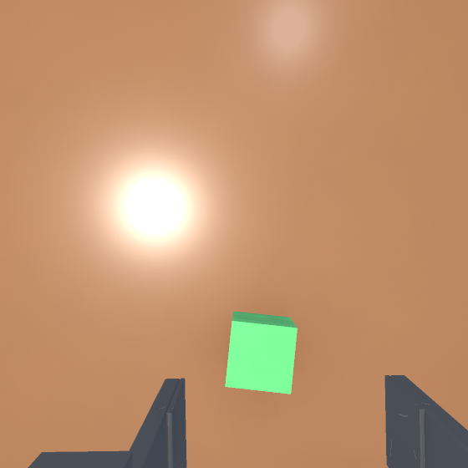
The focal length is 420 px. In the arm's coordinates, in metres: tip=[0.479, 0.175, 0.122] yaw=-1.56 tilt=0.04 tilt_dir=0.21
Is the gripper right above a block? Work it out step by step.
Block: pixel (261, 353)
Where the gripper would land: (268, 350)
Offset right in the image: about -0.003 m
Offset up in the image: about -0.002 m
Image right, in the arm's axes = (cos(yaw), sin(yaw)) = (cos(-1.56), sin(-1.56)) = (0.011, -1.000)
Image up, in the arm's axes = (-sin(yaw), cos(yaw)) = (1.000, 0.011)
Move = offset right * image right + offset up * image up = -0.003 * (0.011, -1.000) + (-0.002) * (1.000, 0.011) = (-0.002, 0.003) m
Goal = tip + move = (0.479, 0.175) + (-0.002, 0.003) = (0.477, 0.178) m
Length of the move = sqrt((-0.002)^2 + 0.003^2) = 0.004 m
Lined up (within 0.02 m)? 0.004 < 0.02, so yes
